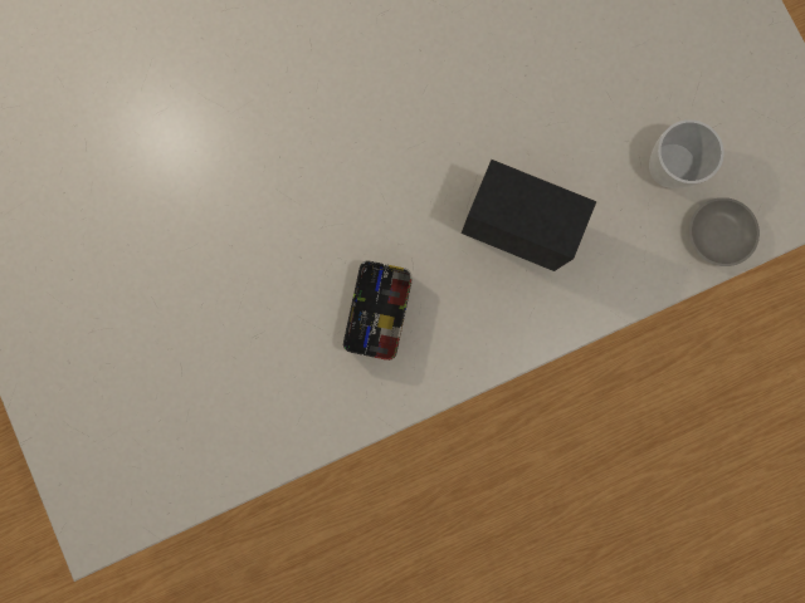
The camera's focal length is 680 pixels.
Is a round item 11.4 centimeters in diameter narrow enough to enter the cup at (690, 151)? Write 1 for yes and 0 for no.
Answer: 0
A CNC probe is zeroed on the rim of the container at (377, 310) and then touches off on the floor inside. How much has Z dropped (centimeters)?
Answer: ~3.3 centimeters
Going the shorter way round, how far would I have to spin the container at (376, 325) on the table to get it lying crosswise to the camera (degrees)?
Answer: ~78°
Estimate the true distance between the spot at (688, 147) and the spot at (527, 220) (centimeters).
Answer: ~24.1 centimeters
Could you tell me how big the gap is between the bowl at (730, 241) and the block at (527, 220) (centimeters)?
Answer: ~12.6 centimeters
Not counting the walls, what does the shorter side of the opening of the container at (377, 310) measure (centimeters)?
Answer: ~5.6 centimeters
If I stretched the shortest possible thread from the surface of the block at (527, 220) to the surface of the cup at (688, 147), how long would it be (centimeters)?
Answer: ~9.5 centimeters
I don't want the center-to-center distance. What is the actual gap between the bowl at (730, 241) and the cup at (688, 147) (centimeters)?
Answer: ~2.5 centimeters
